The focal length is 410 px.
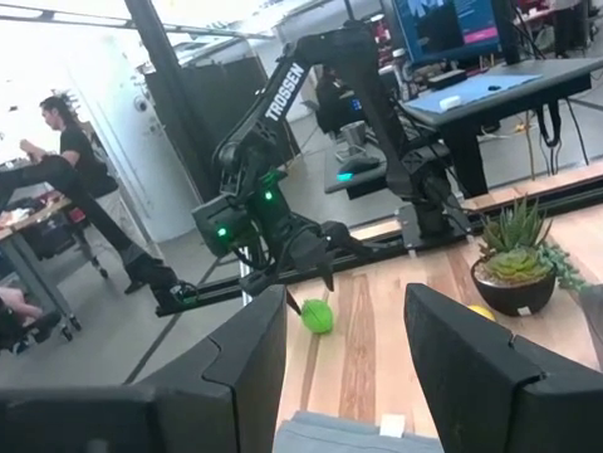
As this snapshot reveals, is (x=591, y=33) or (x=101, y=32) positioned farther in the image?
(x=591, y=33)

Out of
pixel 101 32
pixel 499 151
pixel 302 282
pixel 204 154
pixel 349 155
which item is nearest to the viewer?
pixel 204 154

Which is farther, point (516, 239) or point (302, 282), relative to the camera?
point (302, 282)

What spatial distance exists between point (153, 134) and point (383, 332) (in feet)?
13.468

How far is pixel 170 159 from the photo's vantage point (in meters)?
4.335

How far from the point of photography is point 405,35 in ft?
4.683

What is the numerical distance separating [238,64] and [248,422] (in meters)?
4.805

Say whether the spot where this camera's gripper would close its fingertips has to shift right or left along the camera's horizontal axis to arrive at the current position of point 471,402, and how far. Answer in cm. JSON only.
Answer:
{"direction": "right", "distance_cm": 1.8}

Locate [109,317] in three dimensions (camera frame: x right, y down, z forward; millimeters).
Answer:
(-1576, 750, 3368)

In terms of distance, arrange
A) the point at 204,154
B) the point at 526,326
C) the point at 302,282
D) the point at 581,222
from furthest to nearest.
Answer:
the point at 302,282 → the point at 204,154 → the point at 581,222 → the point at 526,326

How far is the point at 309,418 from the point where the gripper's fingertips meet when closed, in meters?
0.438

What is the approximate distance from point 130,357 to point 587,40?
229.33 inches

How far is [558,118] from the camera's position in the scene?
4.419ft

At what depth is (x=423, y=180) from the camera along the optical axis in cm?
71.7

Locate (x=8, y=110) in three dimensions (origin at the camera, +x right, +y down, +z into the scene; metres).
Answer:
(-2.684, -1.063, 3.752)

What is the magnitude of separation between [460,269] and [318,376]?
0.957 ft

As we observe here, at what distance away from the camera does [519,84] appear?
1.060 meters

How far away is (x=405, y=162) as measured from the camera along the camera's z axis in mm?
705

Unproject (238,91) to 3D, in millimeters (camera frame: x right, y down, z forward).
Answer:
(-690, -1469, 4464)

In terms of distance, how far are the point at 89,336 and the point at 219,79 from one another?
2.765m

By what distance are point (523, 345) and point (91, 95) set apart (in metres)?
4.437

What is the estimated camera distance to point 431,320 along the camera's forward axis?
0.088 m

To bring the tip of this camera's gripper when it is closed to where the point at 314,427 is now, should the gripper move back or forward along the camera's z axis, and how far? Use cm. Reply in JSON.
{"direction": "forward", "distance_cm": 36.7}

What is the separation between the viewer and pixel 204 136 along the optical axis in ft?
2.501

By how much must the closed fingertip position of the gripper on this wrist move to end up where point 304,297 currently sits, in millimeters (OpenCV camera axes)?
(-6, 116, 667)

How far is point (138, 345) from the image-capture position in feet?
8.970

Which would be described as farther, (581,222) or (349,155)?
(349,155)
